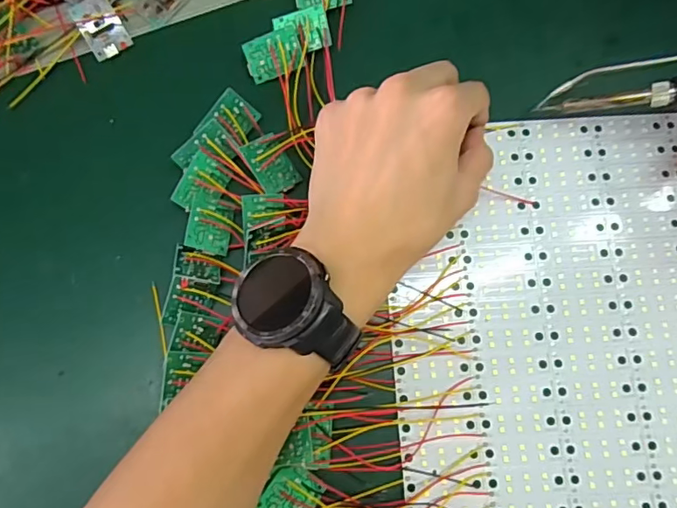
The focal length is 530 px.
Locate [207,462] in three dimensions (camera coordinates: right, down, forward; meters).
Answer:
(-0.058, 0.092, 0.226)

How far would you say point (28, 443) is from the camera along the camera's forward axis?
11.32 inches

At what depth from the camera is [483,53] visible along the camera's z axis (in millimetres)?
354

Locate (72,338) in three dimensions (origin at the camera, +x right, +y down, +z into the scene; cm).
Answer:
(-15.9, 5.0, 29.8)

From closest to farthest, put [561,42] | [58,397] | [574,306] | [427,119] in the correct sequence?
[427,119]
[58,397]
[574,306]
[561,42]

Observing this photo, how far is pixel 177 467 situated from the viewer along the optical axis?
0.743 ft

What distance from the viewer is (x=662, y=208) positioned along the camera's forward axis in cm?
34.1

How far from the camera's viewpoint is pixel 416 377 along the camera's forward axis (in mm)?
308

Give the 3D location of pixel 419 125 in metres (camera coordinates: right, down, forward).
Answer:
(0.037, -0.060, 0.254)

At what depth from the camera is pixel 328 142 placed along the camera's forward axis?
281 mm

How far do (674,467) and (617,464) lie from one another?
0.032 m

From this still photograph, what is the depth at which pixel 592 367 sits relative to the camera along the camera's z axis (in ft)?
1.047

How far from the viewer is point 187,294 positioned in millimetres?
295

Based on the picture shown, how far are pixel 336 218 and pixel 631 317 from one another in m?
0.192

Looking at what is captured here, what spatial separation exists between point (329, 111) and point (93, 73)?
0.170 meters

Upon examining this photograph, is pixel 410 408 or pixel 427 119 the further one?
pixel 410 408

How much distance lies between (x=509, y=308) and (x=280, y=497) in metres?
0.169

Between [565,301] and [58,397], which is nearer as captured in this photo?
[58,397]

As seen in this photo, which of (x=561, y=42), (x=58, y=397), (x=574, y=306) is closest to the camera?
(x=58, y=397)

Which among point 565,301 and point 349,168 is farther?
point 565,301

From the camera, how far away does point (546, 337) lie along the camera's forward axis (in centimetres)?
32.1

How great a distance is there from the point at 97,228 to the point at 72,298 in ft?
0.149

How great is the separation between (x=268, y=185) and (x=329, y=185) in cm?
5.3
